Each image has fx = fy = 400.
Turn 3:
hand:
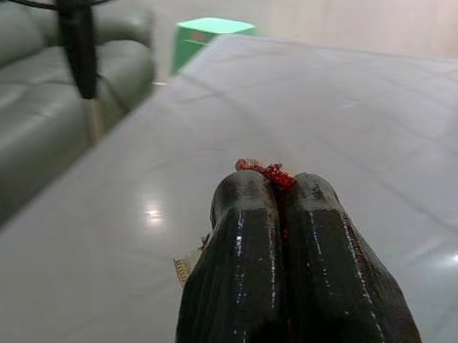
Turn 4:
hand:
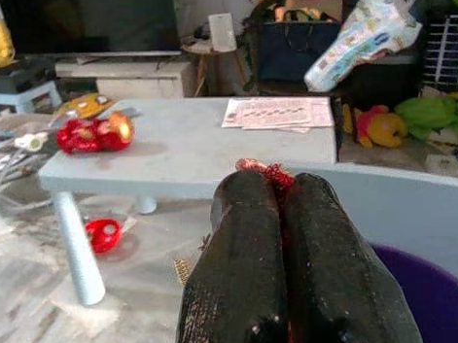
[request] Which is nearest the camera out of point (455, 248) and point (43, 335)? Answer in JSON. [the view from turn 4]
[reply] {"answer": "point (455, 248)"}
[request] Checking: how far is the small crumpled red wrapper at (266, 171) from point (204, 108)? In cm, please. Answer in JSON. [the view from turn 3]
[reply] {"answer_cm": 36.1}
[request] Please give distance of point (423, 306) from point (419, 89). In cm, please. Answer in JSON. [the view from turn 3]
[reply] {"answer_cm": 42.4}
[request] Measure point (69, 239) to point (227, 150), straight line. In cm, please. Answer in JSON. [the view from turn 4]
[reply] {"answer_cm": 49.1}
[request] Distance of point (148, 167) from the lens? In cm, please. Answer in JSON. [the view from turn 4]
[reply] {"answer_cm": 96.4}
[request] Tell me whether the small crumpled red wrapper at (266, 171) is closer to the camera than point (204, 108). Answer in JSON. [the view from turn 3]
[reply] {"answer": true}
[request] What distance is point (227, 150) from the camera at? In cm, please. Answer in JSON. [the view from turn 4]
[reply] {"answer_cm": 99.9}
